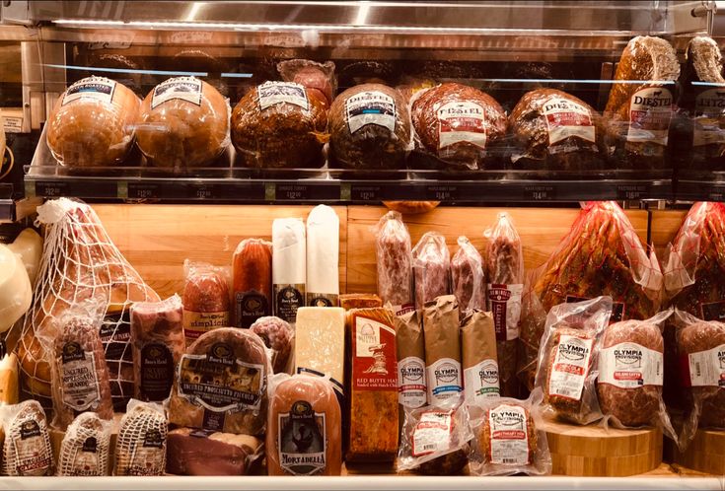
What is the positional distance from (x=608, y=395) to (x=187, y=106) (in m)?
1.36

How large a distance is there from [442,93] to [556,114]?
0.31 m

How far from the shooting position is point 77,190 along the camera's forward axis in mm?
2008

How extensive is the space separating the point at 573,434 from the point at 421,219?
35.8 inches

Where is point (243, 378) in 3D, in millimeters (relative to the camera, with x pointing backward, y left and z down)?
(-2125, 312, 347)

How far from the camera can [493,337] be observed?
2.32m

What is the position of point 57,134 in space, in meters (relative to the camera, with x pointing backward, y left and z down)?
(-2.05, 0.77, -0.28)

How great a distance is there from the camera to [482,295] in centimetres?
251

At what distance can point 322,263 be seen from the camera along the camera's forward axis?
251 cm

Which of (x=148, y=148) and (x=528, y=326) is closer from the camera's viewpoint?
(x=148, y=148)

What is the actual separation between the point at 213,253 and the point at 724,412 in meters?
1.64

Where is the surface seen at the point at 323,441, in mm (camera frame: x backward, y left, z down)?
(-2010, 98, 485)

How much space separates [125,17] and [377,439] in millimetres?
1268

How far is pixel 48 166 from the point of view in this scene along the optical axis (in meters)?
2.08

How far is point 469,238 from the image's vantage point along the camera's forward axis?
2752 millimetres

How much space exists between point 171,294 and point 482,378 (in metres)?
1.10

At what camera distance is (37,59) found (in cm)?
225

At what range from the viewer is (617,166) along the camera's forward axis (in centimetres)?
213

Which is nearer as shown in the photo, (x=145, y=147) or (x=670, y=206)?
(x=145, y=147)

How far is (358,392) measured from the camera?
2.13 meters
